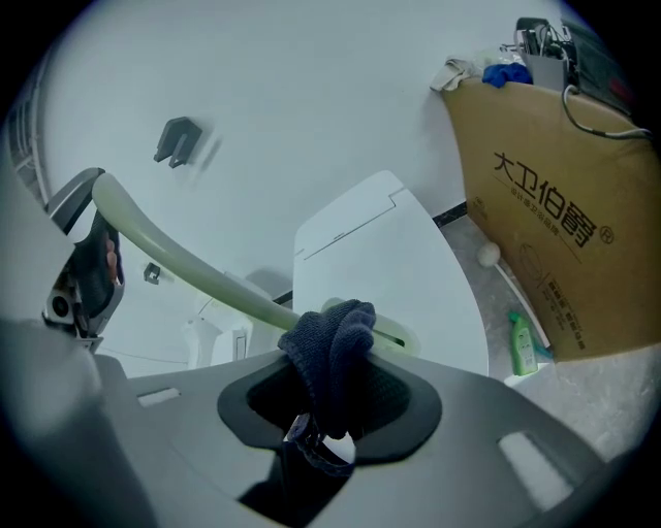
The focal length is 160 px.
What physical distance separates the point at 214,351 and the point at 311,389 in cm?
103.0

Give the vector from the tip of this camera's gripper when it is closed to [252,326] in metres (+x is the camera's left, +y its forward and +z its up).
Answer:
(0.393, 0.616, -0.244)

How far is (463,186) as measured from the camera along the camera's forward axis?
0.563 metres

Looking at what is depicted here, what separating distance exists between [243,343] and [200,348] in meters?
0.944

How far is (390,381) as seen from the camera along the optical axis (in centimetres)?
6.4

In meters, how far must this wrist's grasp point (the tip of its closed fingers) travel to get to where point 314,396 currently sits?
0.038

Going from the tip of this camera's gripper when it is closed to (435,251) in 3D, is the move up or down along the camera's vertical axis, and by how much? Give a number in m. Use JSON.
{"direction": "up", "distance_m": 0.084}

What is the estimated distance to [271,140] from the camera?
0.432m

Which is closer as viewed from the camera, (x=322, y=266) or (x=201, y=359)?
(x=322, y=266)

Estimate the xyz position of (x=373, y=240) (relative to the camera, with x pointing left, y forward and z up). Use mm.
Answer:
(-98, 352, 64)

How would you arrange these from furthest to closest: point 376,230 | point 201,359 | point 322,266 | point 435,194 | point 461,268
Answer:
1. point 201,359
2. point 435,194
3. point 322,266
4. point 376,230
5. point 461,268

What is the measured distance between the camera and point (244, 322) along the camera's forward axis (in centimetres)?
75.2

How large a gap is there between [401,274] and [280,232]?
0.643 metres

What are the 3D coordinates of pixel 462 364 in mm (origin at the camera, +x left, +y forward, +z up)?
(-177, 153, -130)

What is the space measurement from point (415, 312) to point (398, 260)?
107 millimetres

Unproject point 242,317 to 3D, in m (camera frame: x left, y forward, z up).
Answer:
(0.459, 0.727, -0.253)

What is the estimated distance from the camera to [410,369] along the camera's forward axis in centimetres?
6.4

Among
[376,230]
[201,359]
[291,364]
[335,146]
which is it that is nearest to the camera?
[291,364]

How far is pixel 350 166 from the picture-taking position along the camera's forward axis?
1.724 ft

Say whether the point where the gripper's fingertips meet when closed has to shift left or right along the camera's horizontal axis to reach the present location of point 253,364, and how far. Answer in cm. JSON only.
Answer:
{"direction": "left", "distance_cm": 3.4}

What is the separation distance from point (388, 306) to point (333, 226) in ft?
0.997

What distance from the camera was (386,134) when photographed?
1.412 feet

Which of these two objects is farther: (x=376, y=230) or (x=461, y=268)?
(x=376, y=230)

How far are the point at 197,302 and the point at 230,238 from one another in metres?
0.415

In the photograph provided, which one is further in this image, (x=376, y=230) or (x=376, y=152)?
(x=376, y=152)

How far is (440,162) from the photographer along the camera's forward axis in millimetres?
492

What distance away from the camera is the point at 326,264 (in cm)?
41.7
